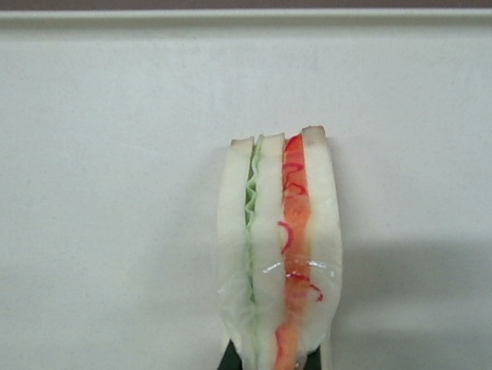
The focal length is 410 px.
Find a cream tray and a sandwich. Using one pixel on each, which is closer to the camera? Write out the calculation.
Cream tray: at (473, 178), depth ≈ 21.3 cm
Sandwich: at (279, 244), depth ≈ 13.9 cm
Depths: 13.9 < 21.3
Closer: sandwich
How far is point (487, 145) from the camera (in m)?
0.212
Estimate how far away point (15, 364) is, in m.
0.215
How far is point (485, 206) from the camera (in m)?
0.215
